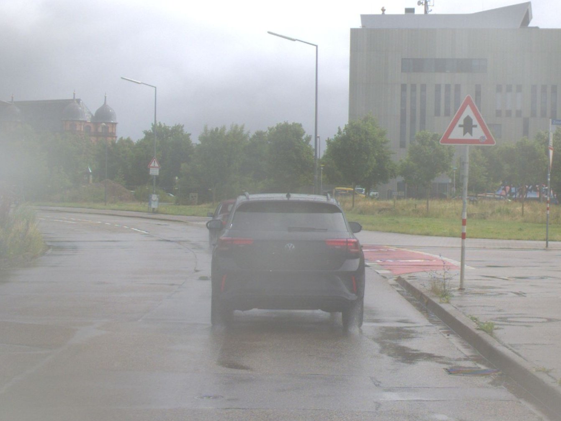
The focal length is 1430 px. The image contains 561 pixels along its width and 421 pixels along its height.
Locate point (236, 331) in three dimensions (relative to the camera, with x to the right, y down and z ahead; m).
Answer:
(-0.48, 1.32, 15.74)

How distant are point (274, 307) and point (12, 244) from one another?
15.3 meters

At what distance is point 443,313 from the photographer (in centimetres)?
1892

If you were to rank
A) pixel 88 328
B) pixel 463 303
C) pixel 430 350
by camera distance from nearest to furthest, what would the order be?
pixel 430 350 < pixel 88 328 < pixel 463 303

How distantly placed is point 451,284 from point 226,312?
586 cm

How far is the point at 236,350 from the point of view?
1558 cm

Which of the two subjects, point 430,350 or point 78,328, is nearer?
point 430,350

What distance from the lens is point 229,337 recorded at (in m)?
15.6

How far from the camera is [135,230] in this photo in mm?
15669

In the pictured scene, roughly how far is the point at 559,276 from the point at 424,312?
9.29ft

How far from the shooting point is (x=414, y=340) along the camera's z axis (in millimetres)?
15721

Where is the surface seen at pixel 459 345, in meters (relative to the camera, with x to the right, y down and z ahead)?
(1.88, 1.41, 15.04)

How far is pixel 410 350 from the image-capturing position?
50.9 feet

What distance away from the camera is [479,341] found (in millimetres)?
15099

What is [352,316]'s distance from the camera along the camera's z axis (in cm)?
1600

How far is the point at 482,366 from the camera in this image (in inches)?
526

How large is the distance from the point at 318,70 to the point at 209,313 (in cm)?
648

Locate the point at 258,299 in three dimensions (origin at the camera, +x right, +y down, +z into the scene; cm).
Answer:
(-23, 96, 1558)

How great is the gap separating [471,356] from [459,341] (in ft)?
3.62

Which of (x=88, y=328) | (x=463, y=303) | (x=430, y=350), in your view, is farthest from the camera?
(x=463, y=303)

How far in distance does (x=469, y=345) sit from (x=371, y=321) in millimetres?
1132

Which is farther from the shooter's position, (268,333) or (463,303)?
(463,303)
